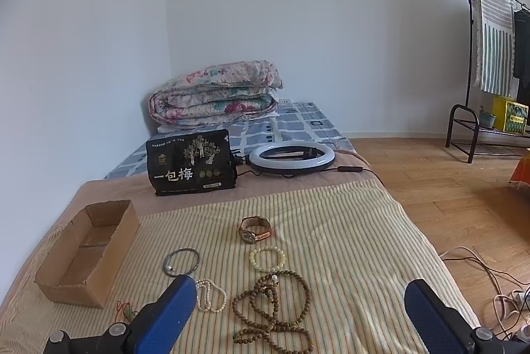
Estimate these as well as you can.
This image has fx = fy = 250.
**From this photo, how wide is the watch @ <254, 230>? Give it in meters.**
0.065 meters

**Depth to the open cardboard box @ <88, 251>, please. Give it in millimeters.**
412 millimeters

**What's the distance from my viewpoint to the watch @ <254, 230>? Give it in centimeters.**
47.5 centimeters

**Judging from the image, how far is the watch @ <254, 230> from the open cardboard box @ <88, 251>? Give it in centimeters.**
39.6 centimeters

